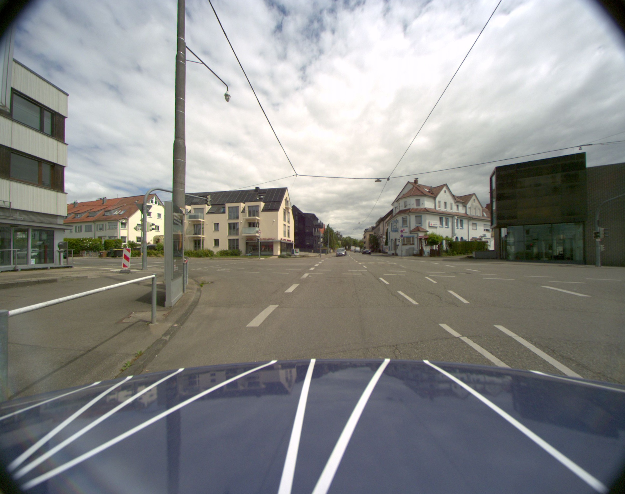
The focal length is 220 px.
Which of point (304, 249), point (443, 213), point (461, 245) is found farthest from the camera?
point (304, 249)

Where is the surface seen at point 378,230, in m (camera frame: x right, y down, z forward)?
(23.45, -6.95, 79.59)

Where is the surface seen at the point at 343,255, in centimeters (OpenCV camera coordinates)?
(533, 106, 4006)

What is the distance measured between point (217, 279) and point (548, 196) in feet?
96.1

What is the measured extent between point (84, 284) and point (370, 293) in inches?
432

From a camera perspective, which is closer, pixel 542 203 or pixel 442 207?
pixel 542 203

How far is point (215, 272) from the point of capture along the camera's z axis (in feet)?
45.1

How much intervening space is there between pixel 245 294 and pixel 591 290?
12.4 m

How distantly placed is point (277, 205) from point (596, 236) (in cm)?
3585

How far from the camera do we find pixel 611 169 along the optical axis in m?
19.0

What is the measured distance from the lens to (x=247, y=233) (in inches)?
1400

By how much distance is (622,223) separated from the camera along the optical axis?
1861 centimetres

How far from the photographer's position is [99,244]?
1540 inches

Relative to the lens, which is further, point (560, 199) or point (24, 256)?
point (560, 199)

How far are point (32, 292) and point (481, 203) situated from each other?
5846 cm

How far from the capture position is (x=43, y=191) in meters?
12.1

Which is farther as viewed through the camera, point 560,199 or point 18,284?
point 560,199

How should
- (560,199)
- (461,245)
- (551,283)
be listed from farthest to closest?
(461,245) → (560,199) → (551,283)

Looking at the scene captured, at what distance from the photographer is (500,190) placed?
73.6 ft

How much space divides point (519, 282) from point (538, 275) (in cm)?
415

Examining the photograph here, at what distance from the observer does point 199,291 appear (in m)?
7.98

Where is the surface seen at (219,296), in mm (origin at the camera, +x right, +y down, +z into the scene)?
(-3245, 1625, 7540)

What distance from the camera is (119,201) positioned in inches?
2052
